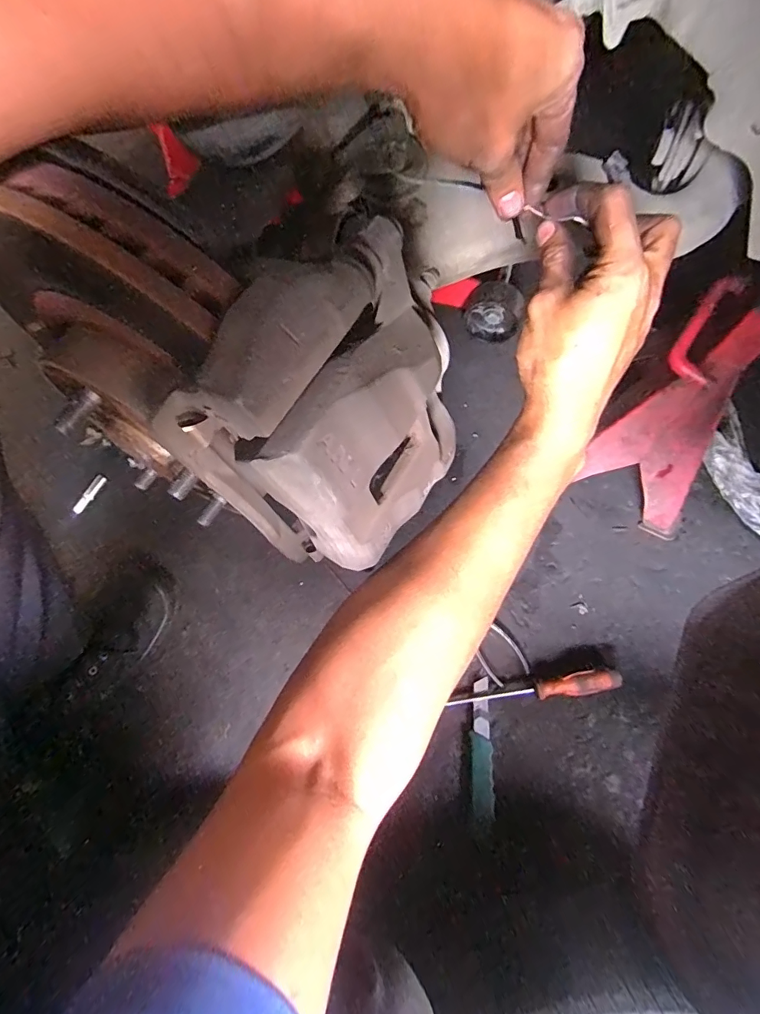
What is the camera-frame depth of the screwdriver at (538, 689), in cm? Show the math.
Edge pixels: (445, 706), (621, 677)
Actual size parallel to the image plane ≈ 22.7 cm
Apparent size = √((621 - 445)² + (706 - 677)²) = 178 px
Focal length ≈ 460 px
Depth = focal length × actual size / apparent size = 460 × 22.7 / 178 = 58.7 cm
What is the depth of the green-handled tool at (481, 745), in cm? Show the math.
Edge pixels: (478, 679), (484, 833)
Actual size parallel to the image plane ≈ 18.8 cm
Apparent size = √((484 - 478)² + (833 - 679)²) = 154 px
Depth = focal length × actual size / apparent size = 460 × 18.8 / 154 = 56.2 cm
